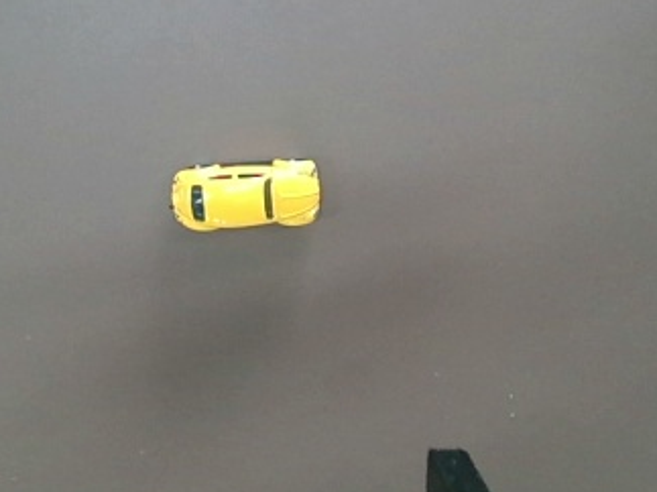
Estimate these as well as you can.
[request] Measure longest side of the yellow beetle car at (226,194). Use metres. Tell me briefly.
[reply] Probably 0.106m.
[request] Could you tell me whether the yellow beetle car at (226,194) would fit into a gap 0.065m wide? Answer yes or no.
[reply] yes
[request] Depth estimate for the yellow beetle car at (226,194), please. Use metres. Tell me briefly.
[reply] About 0.549m from the camera.
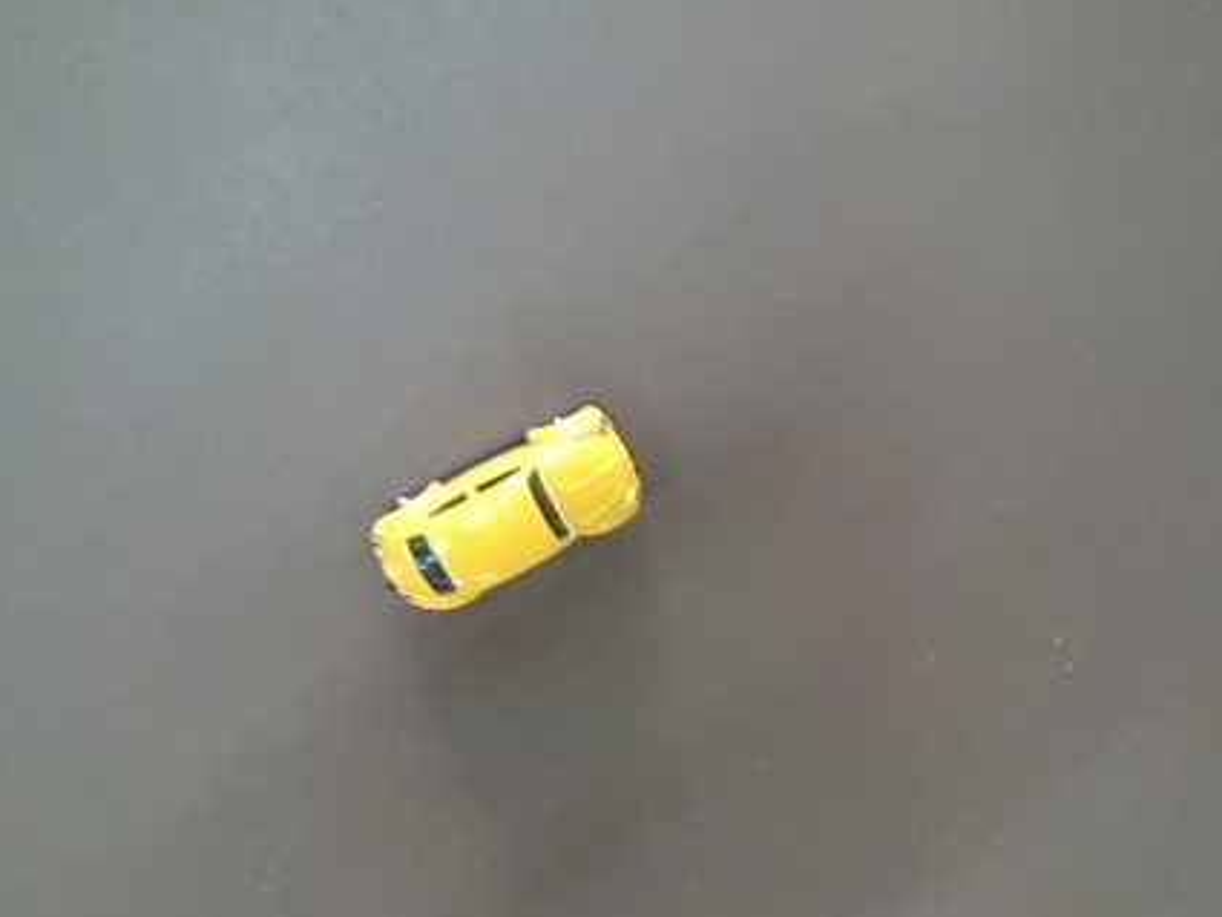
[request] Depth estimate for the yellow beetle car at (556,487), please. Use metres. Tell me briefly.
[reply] About 0.422m from the camera.
